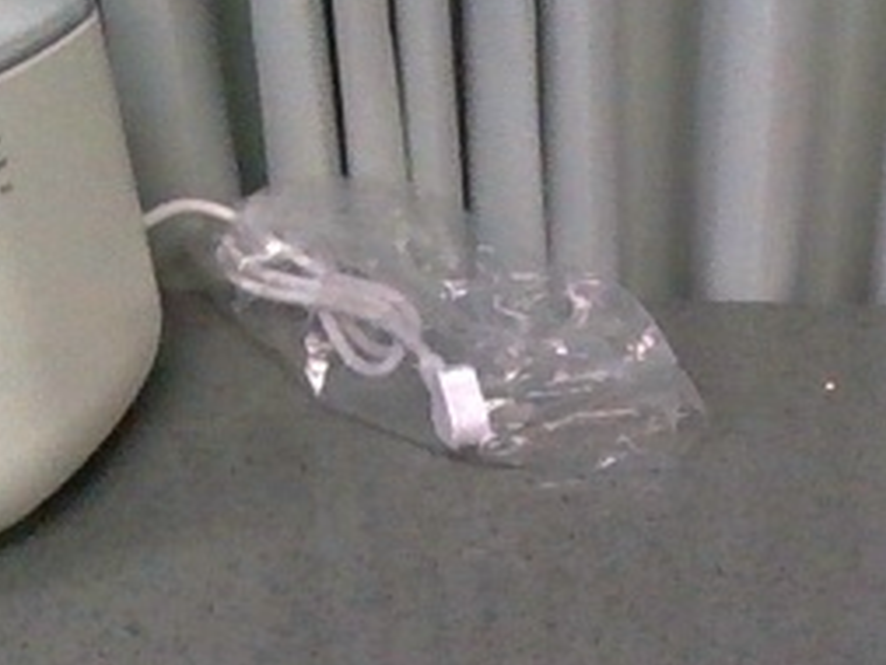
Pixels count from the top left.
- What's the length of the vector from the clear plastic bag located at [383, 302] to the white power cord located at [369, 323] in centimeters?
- 1.1 centimeters.
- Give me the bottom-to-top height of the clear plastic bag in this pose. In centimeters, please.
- 5.8 centimeters.
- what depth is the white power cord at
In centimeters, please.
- 61.0 centimeters.
